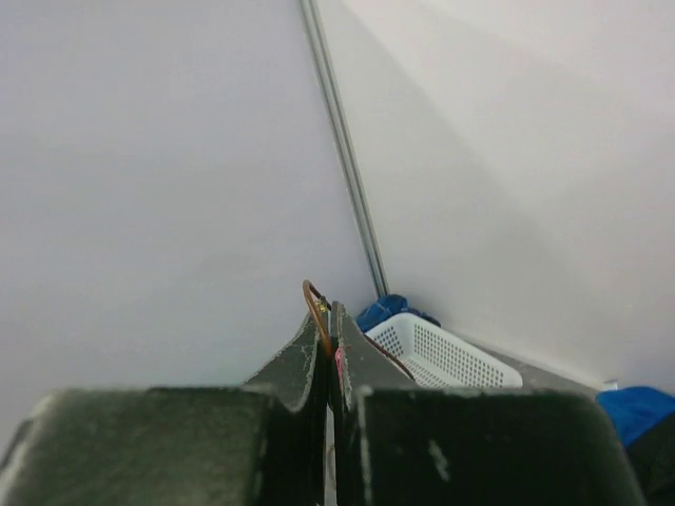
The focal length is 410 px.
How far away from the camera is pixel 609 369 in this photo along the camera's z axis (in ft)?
2.61

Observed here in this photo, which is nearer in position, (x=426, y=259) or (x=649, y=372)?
(x=649, y=372)

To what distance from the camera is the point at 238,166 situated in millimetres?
865

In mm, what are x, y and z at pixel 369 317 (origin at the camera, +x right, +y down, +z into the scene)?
(91, 170, 1102)

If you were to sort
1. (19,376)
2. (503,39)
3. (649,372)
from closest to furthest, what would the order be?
1. (503,39)
2. (19,376)
3. (649,372)

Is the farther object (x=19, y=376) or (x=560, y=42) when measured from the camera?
(x=19, y=376)

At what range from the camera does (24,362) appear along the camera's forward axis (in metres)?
0.69

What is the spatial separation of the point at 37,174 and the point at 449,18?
72.2 cm

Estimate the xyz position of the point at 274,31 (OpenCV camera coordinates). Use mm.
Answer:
(-128, -468, 858)

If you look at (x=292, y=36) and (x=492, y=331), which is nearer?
(x=292, y=36)

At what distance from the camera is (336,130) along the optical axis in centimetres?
98.7

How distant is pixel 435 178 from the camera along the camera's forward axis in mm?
878

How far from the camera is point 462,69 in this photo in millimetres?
716

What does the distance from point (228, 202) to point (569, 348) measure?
766 millimetres

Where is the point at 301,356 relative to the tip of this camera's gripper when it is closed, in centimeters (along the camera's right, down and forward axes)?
(-0.6, 0.3, -5.5)

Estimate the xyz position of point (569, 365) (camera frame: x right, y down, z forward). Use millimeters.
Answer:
(490, 234, 858)

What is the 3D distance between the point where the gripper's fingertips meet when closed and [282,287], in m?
0.86

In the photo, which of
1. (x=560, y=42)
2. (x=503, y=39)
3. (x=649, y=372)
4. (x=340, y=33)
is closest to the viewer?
(x=560, y=42)

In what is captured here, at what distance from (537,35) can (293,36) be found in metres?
0.50

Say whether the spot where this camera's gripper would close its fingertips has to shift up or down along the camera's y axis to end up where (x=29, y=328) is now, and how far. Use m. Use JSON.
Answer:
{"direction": "down", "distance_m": 0.104}

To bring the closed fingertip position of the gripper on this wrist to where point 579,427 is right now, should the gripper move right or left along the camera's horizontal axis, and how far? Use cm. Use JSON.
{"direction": "right", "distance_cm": 2.1}

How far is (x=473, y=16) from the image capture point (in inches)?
26.00

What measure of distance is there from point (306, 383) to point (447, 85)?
2.556ft

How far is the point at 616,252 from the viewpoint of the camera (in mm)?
676

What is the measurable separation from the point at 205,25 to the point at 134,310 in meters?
0.56

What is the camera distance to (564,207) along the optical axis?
27.68 inches

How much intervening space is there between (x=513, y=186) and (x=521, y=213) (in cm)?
5.5
